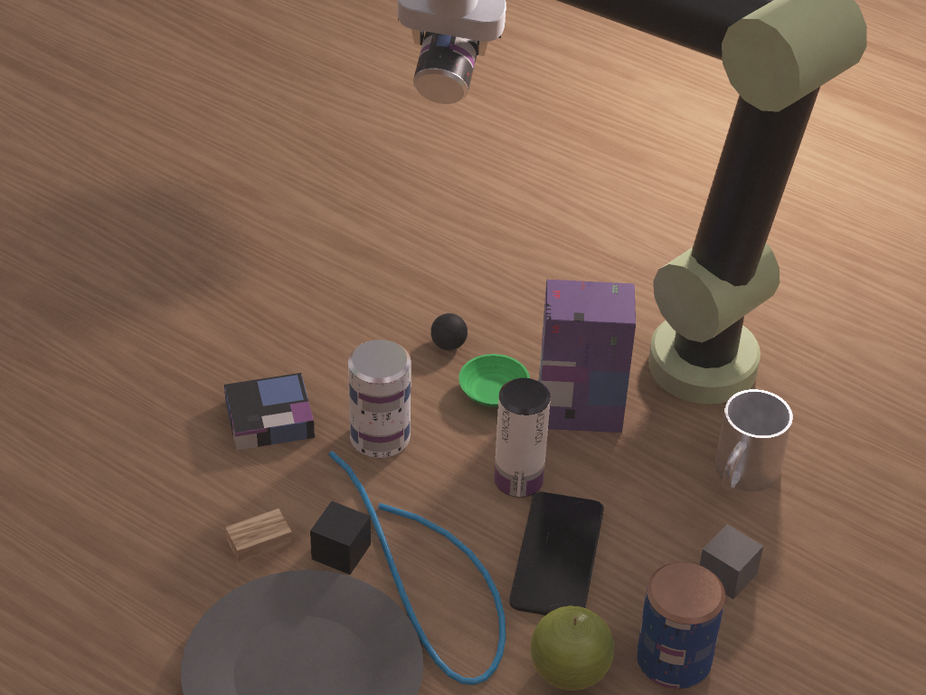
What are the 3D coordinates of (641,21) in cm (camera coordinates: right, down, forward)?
(17.8, -32.4, 178.2)

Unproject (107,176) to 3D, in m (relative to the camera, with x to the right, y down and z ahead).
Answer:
(-0.454, -0.219, 2.284)

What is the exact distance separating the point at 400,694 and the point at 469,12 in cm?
78.6

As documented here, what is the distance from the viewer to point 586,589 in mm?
1810

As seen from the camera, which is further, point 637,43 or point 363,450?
point 637,43

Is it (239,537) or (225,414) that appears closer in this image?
(239,537)

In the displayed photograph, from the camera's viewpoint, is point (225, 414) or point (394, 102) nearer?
point (225, 414)

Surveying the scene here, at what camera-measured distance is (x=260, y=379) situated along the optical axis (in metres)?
1.986

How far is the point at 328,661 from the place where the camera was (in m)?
1.742

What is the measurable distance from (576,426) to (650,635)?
33.8 centimetres

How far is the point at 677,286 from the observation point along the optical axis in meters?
1.938

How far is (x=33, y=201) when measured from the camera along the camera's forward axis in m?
2.243

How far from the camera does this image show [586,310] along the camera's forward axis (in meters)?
1.878

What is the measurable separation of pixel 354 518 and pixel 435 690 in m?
0.201

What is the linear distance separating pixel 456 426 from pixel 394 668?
340 mm

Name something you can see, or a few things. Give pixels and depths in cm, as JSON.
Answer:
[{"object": "box", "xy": [587, 353], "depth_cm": 189.8}]

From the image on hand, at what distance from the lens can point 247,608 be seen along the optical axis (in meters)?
1.777

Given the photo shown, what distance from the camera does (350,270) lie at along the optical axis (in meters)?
2.165
